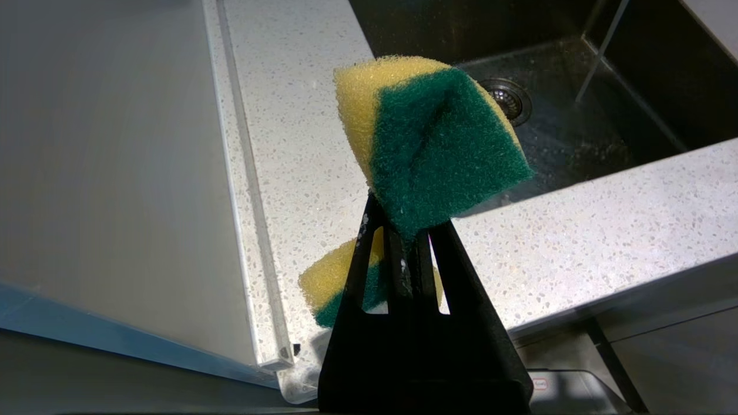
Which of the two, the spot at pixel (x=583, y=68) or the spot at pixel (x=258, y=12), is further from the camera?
The spot at pixel (x=583, y=68).
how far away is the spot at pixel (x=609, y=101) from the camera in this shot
27.2 inches.
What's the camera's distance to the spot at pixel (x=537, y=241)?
12.8 inches.
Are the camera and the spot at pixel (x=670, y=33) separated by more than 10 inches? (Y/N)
Y.
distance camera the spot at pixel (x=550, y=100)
27.8 inches.
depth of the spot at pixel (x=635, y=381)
37.8 inches.
